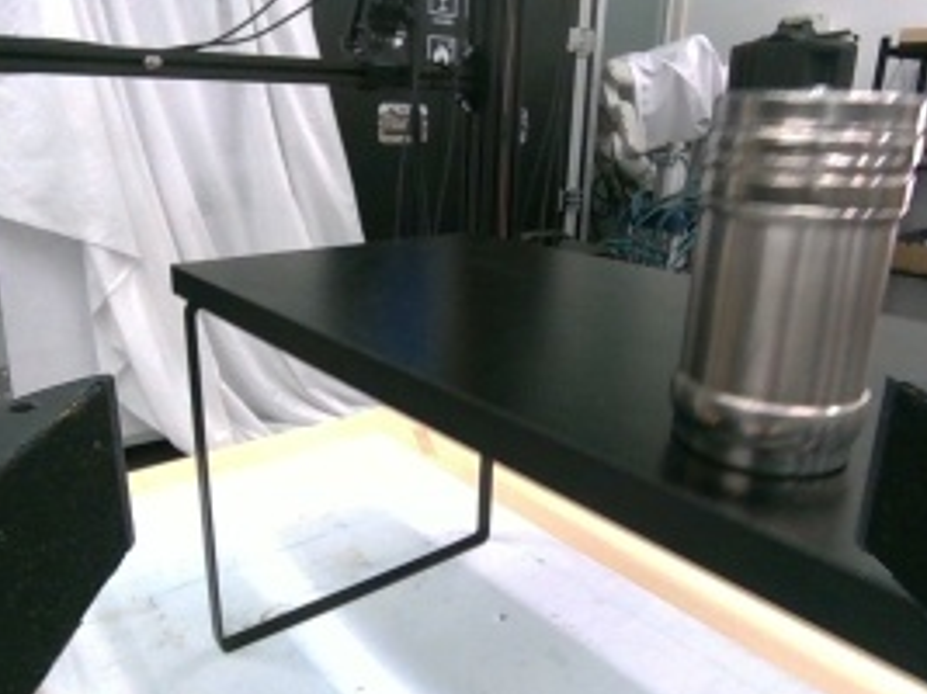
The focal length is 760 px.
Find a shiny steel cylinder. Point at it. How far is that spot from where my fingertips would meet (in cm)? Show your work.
Where the fingertips would meet: at (482, 400), depth: about 11.2 cm
Shiny steel cylinder: at (814, 150), depth: about 14.2 cm
Forward = object depth - fingertip depth = 14.2 - 11.2 = 3.0 cm
Right of the fingertips: about 6.5 cm
Down from the fingertips: about -4.5 cm
Total distance = sqrt(forward^2 + right^2 + down^2) = sqrt(3.0^2 + 6.5^2 + (-4.5)^2) = 8.5 cm
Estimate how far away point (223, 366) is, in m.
1.929
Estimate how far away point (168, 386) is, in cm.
184.4
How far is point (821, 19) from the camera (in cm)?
288.2
